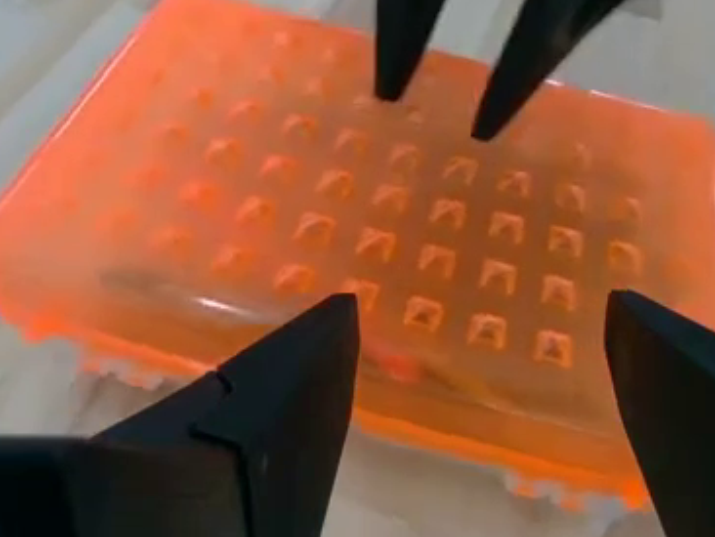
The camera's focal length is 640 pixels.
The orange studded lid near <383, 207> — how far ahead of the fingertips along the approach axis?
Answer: 85mm
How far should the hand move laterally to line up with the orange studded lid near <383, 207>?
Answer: left 24mm
